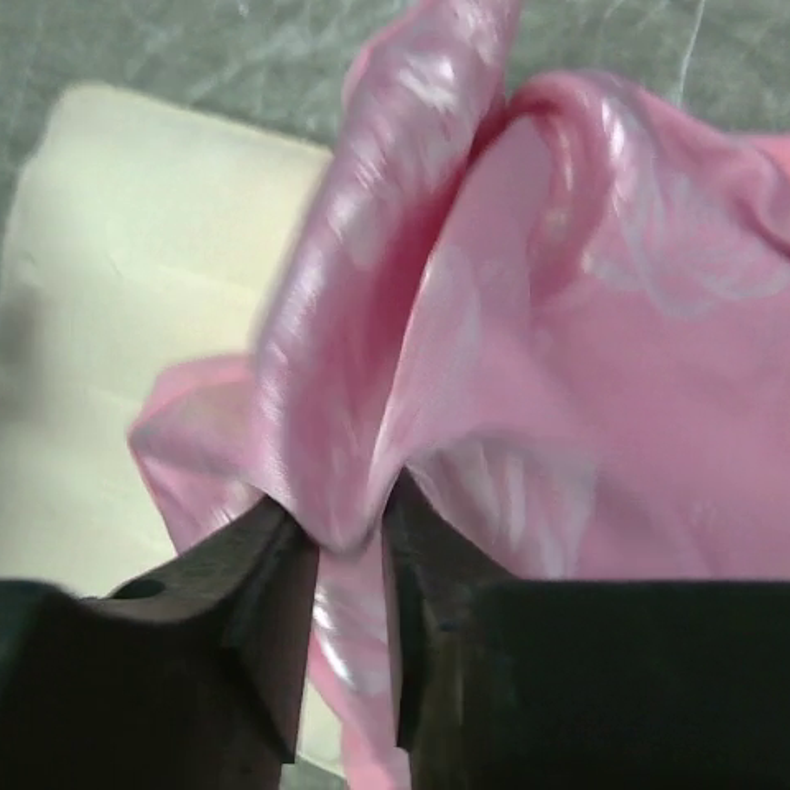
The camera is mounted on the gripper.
Q: What's the along-axis gap between the gripper tips and the pink cloth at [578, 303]?
A: Around 5.1 in
Q: Sideways move to line up with the pink cloth, please.
A: 3.7 in to the right
